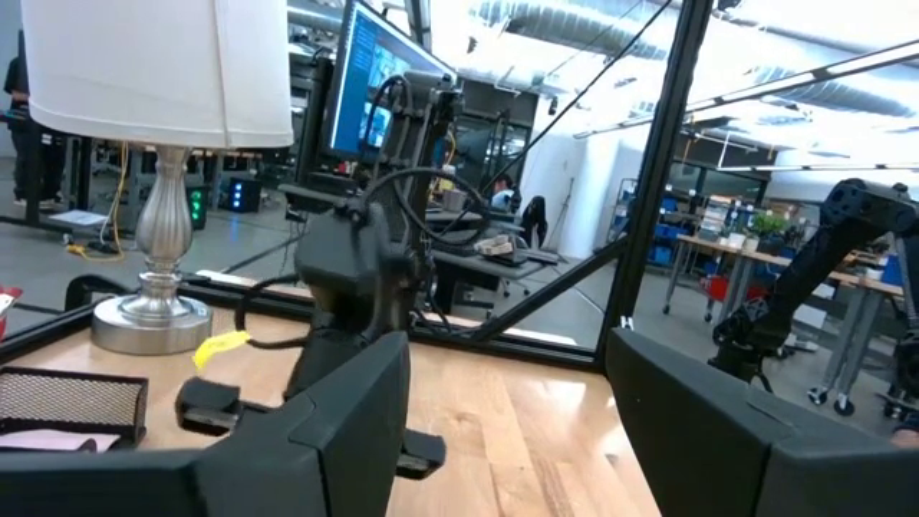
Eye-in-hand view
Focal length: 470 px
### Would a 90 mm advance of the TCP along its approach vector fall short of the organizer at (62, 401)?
yes

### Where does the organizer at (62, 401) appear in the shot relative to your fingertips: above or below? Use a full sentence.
In the shot, the organizer at (62, 401) is below the fingertips.

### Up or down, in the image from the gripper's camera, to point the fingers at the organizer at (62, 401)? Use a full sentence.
In the gripper's camera frame, the direction toward the organizer at (62, 401) is down.

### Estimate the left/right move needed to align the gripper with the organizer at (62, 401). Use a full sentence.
The sideways correction needed to align the end effector with the organizer at (62, 401) is 330 mm to the left.

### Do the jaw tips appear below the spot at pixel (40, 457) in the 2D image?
No.

